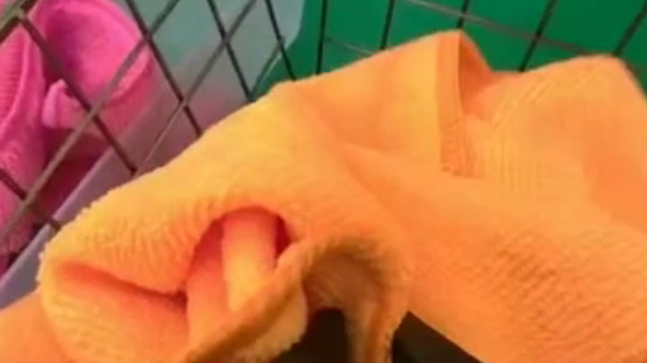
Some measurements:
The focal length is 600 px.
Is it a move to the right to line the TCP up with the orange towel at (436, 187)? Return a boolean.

True

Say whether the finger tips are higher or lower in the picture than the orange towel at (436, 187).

Lower.

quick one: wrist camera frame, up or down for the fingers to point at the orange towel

Up.

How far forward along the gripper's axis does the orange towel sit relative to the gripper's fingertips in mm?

19mm.

